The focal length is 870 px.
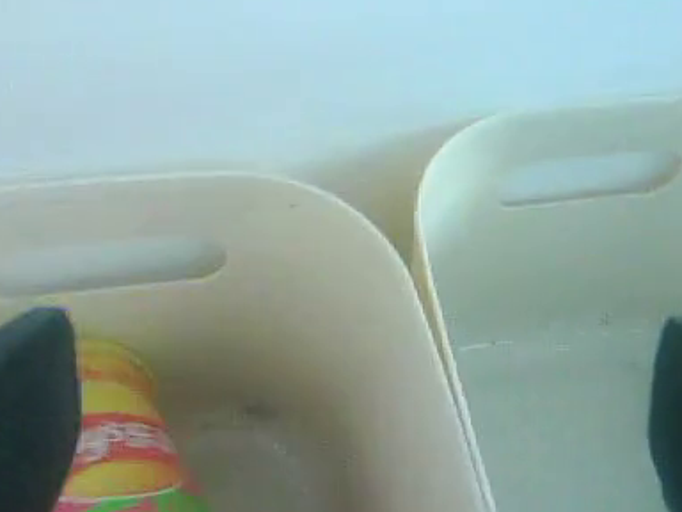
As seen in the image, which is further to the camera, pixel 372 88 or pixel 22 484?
pixel 372 88

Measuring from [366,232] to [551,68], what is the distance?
9.1 cm

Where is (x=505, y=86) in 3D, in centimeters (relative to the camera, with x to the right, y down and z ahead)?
(5.7, -5.8, 29.5)

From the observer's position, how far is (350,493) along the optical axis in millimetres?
327

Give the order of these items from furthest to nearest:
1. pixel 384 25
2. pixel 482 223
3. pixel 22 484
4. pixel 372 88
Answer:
1. pixel 482 223
2. pixel 372 88
3. pixel 384 25
4. pixel 22 484

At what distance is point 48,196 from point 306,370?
11.0 cm

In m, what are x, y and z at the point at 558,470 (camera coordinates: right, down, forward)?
(0.092, 0.090, 0.378)

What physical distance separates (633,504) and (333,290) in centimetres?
18.1

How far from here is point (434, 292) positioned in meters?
0.26

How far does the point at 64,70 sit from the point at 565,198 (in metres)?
0.20

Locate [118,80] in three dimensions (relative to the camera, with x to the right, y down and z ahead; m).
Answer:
(-0.062, -0.049, 0.244)

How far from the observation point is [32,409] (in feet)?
0.32

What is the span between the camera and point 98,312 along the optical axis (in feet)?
1.05

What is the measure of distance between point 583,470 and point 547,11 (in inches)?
8.02

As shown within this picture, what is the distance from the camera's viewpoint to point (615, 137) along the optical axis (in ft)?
1.04

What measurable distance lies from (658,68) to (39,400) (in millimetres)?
271

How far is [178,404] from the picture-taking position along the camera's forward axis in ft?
1.23

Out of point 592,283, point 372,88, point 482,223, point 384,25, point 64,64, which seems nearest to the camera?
point 64,64

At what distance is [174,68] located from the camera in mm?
246

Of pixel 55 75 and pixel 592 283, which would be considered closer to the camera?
pixel 55 75

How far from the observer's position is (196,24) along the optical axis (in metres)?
0.23

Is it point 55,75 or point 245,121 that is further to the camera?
point 245,121

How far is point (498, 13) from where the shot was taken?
10.36 inches
